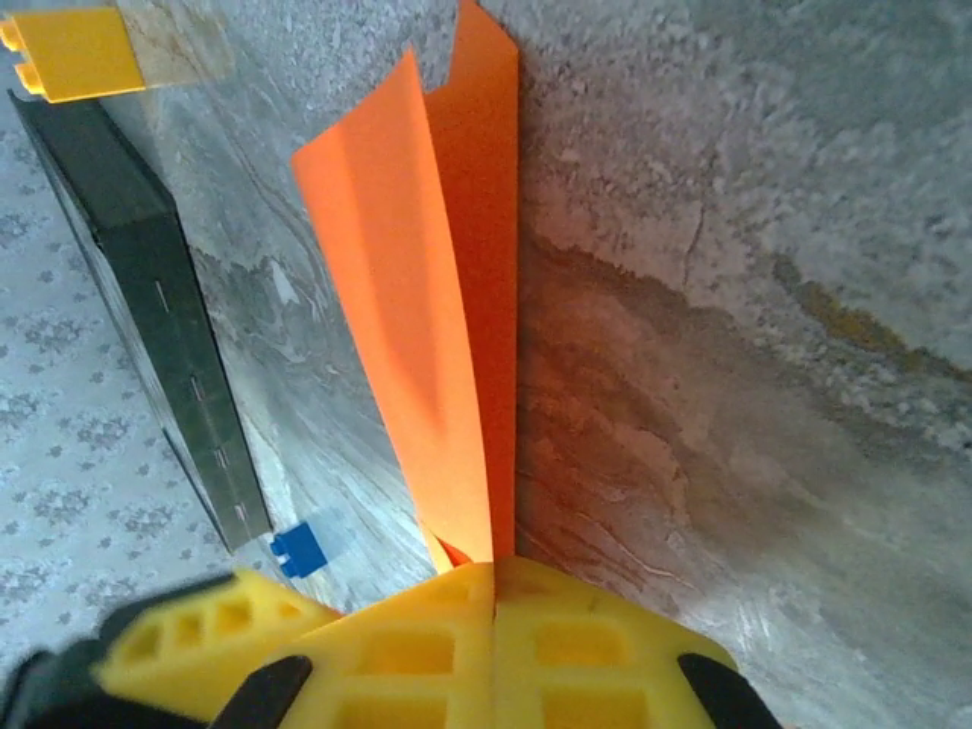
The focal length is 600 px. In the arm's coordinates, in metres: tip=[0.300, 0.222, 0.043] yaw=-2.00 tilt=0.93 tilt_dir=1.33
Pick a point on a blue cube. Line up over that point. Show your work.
Blue cube: at (299, 547)
Going straight down, the gripper lands at: (620, 504)
Gap right in the image ≈ -0.235 m
Gap up in the image ≈ -0.231 m
Image right, in the arm's axes = (cos(yaw), sin(yaw)) = (cos(-2.00), sin(-2.00)) = (-0.416, -0.909)
Image up, in the arm's axes = (-sin(yaw), cos(yaw)) = (0.909, -0.416)
Move = gap right · image right + gap up · image up = -0.235 · (-0.416, -0.909) + (-0.231) · (0.909, -0.416) = (-0.112, 0.310) m
New position = tip + move = (0.300, 0.222) + (-0.112, 0.310) = (0.188, 0.532) m
Length of the move = √((-0.112)² + 0.310²) = 0.330 m
Lined up before the move (within 0.02 m)? 0.330 ≥ 0.02, so no
